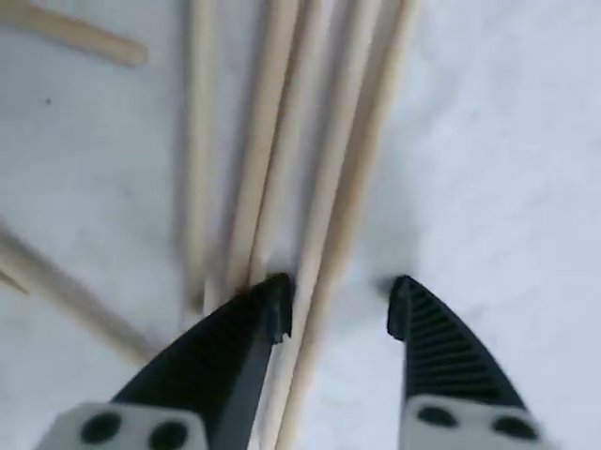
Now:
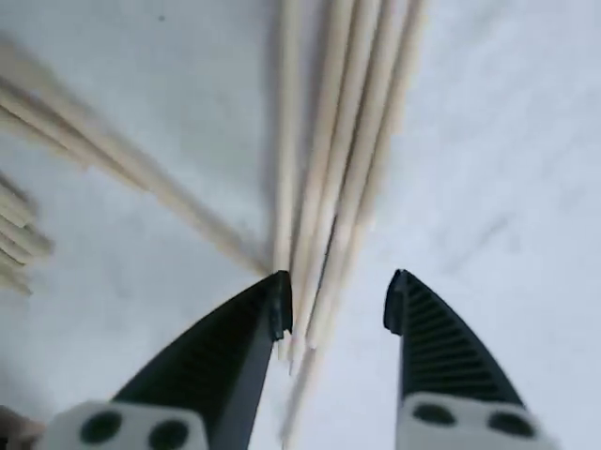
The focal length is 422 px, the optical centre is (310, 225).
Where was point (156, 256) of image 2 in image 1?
[40, 359]
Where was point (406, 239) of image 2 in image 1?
[336, 336]
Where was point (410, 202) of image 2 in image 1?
[340, 297]
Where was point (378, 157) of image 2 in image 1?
[301, 248]
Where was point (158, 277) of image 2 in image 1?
[44, 383]
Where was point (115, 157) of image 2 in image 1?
out of view
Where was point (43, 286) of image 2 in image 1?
out of view
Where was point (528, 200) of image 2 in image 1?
[468, 294]
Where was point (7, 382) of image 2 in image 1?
out of view
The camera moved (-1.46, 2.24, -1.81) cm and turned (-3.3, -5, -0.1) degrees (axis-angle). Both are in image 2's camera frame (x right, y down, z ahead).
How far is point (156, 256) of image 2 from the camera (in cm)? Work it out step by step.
Match in image 1: (40, 359)
Lens distortion: small
Without the rotation = (40, 359) rotated by (3.3, 5, 0.1) degrees = (93, 326)
Disparity in y = 326 − 256 = 70 px
Pixels from centre = 326 − 225 = 101 px
Depth = (focal length × move down − pixels from centre × move ahead) ÷ disparity = (422 × 2.24 − 101 × (-1.81)) ÷ 70 = (945.28 − (-182.81)) ÷ 70 = 1128.09 ÷ 70 = 16.1 cm
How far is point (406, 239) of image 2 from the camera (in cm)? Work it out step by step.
Match in image 1: (336, 336)
Lens distortion: small
Without the rotation = (336, 336) rotated by (3.3, 5, 0.1) degrees = (372, 311)
Disparity in y = 311 − 239 = 72 px
Pixels from centre = 311 − 225 = 86 px
Depth = (focal length × move down − pixels from centre × move ahead) ÷ disparity = (422 × 2.24 − 86 × (-1.81)) ÷ 72 = (945.28 − (-155.66)) ÷ 72 = 1100.94 ÷ 72 = 15.3 cm
